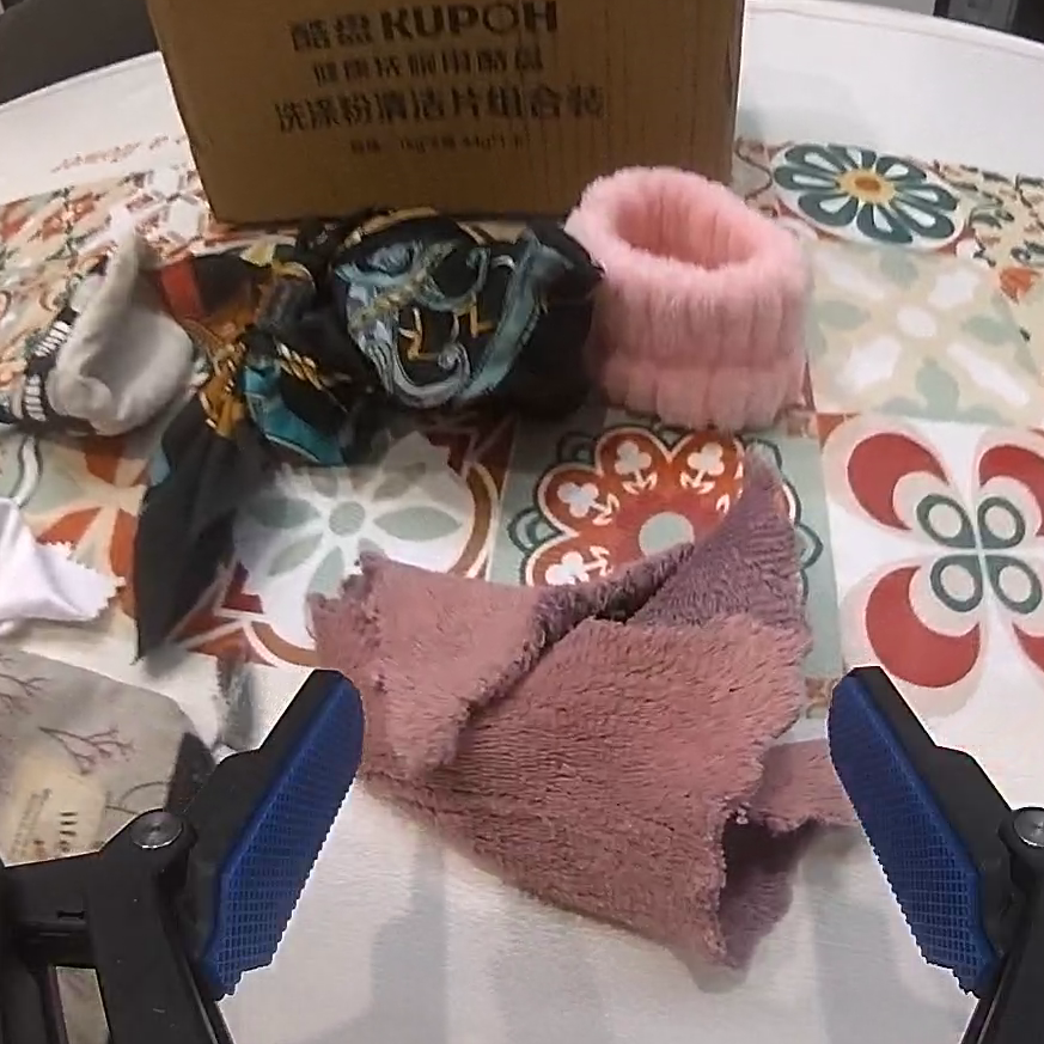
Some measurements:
Let me know whether the pink knitted cuff located at (706,288) exceeds 10 cm in width. Reply YES or NO. -> NO
From where this photo was taken, how far away is the pink knitted cuff located at (706,288), in cm? Answer in a sentence. -> It's about 18.2 cm away.
Depth of the mauve fleece towel located at (586,737) from the viewer, in cm? Answer in a sentence. -> It's about 12.9 cm away.
